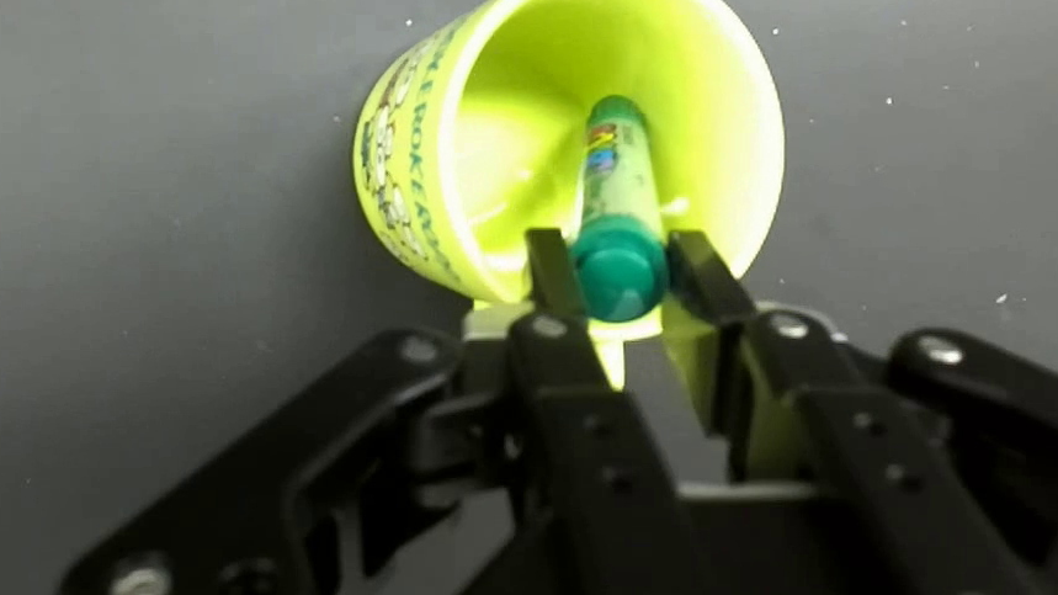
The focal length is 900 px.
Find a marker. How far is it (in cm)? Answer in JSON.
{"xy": [621, 264], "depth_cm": 16.5}
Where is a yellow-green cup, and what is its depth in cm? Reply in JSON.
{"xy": [610, 26], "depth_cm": 23.6}
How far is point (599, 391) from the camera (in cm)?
10.5
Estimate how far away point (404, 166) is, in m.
0.22
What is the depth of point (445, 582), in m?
0.29
